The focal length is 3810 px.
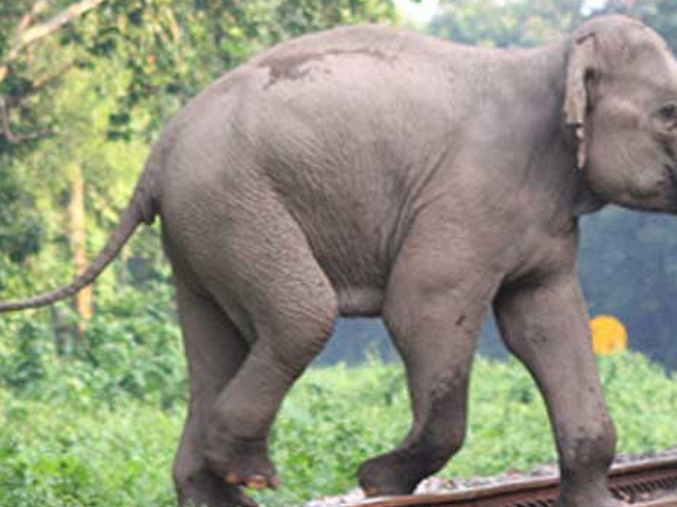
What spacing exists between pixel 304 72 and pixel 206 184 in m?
0.71

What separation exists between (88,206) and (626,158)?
61075 mm

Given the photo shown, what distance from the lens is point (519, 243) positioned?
1704cm

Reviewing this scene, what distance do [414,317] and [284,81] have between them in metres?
1.41

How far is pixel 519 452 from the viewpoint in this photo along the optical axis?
103ft

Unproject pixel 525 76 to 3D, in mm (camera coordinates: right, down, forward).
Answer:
(856, -810, 17467)

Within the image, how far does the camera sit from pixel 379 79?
17540 millimetres

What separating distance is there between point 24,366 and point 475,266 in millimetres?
37984

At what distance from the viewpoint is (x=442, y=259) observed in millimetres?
16770

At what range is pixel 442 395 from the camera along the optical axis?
17.0 metres

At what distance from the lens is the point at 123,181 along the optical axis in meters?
71.4

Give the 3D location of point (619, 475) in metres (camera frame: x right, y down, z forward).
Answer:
(1.49, 1.18, 20.19)

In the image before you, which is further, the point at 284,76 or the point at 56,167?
the point at 56,167

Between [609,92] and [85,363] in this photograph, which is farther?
[85,363]

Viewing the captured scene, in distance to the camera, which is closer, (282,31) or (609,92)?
(609,92)

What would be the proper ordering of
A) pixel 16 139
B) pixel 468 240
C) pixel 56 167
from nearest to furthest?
pixel 468 240
pixel 16 139
pixel 56 167

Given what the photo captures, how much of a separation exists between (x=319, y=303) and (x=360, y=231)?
470 millimetres

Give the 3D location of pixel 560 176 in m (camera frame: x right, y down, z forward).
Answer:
(1.00, -0.35, 17.17)

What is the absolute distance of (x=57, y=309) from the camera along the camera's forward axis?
218 feet

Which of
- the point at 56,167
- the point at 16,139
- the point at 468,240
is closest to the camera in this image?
the point at 468,240

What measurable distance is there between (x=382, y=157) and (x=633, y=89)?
4.07 ft

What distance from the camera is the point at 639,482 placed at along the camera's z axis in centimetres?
2052

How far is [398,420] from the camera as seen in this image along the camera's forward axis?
43181 mm
